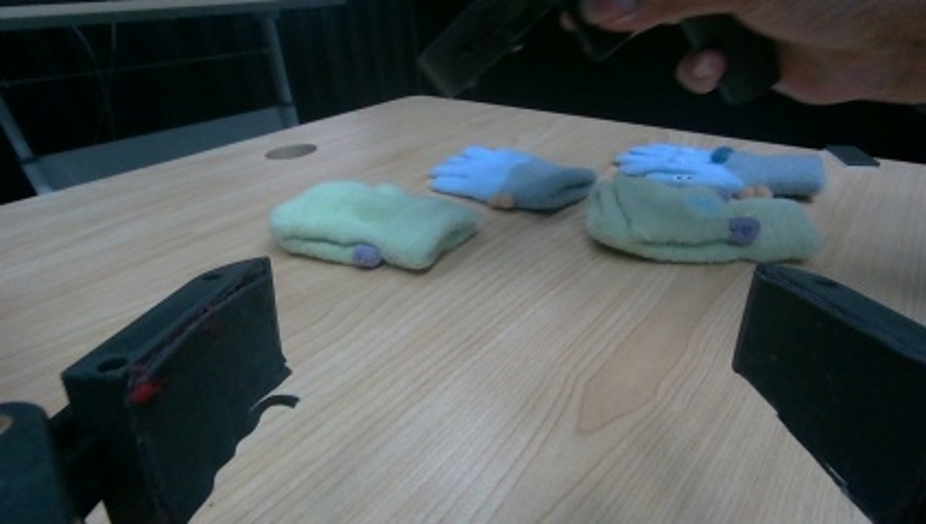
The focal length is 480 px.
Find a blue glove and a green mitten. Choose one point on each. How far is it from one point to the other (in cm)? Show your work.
Blue glove: pixel (499, 177), depth ≈ 34.1 cm
Green mitten: pixel (359, 223), depth ≈ 27.2 cm
Gap in the image plane ≈ 9.4 cm
Depth gap = 34.1 − 27.2 = 6.9 cm
Distance = √(gap in the image plane² + depth gap²) = √(9.4² + 6.9²) = 11.7 cm
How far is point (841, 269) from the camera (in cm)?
23.7
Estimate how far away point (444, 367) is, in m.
0.191
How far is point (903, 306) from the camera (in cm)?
21.0
